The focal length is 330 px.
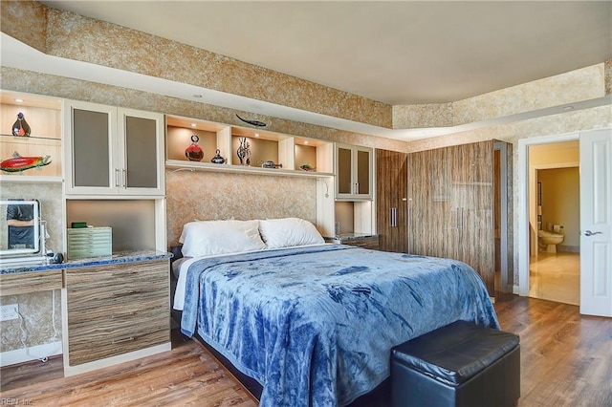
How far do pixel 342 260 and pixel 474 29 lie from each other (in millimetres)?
2252

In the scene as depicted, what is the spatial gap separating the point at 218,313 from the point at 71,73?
2360 mm

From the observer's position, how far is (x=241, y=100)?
350 centimetres

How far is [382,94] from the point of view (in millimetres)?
4383

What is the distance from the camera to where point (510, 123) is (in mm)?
4578

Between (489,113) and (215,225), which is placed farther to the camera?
(489,113)

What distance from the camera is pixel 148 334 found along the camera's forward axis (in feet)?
9.05

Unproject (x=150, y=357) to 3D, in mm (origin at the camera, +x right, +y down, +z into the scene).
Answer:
(-1299, 1291, 2732)

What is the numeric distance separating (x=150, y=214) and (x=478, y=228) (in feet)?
13.1

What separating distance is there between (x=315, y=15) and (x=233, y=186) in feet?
6.73

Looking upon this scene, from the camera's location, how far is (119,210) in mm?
3107

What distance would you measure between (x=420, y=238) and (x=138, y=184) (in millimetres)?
3974

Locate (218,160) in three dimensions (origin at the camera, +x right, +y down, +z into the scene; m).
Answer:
(-0.92, -0.45, 3.45)

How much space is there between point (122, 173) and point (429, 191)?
4.04 metres

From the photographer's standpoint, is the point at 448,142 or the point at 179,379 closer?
the point at 179,379

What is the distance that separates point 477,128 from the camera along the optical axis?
4.89 m

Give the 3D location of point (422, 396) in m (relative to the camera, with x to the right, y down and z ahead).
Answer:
(0.62, 1.02, 1.74)

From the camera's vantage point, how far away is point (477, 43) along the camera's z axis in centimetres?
298

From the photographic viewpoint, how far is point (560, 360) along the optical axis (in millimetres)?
2578

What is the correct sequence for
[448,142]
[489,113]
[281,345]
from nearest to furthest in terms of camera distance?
1. [281,345]
2. [489,113]
3. [448,142]

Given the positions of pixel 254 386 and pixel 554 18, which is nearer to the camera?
pixel 254 386

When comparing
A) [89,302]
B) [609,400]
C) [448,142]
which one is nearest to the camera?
[609,400]

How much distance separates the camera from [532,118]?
4348mm
